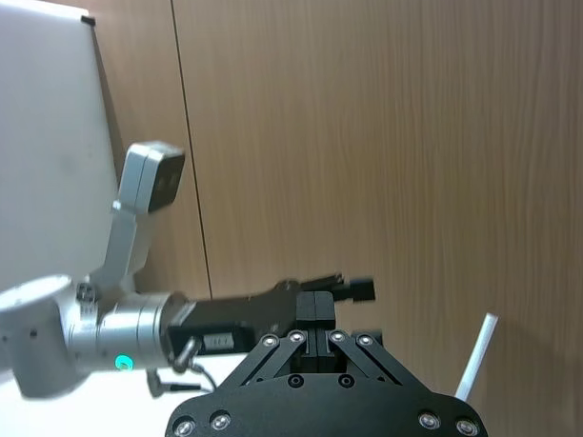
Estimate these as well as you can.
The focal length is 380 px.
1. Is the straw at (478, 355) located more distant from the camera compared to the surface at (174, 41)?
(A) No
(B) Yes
A
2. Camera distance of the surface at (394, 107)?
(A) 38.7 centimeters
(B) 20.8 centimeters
A
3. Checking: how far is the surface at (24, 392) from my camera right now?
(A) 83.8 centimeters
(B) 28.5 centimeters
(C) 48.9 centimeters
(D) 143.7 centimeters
B
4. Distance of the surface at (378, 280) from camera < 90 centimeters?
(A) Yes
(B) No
A
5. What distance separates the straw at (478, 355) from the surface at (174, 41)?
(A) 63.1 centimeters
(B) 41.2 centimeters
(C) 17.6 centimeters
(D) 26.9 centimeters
A
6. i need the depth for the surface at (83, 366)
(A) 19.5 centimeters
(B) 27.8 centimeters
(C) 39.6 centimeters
B
